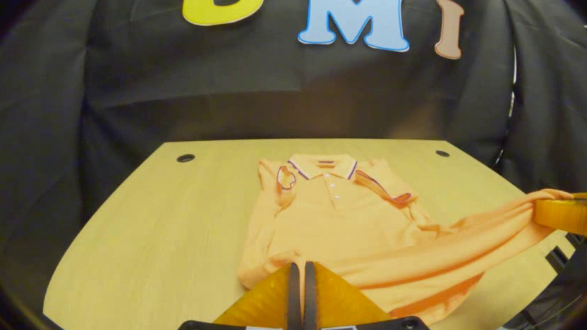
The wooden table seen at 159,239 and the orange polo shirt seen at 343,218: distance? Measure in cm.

Straight line: 34.3 cm.

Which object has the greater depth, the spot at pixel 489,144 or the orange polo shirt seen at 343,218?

The spot at pixel 489,144 is farther.

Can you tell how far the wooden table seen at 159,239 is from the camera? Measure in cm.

33.2 cm, roughly.

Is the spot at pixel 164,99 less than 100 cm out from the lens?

yes

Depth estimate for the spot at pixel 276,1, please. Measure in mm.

About 592 mm from the camera.

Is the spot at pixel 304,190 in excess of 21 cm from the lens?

yes

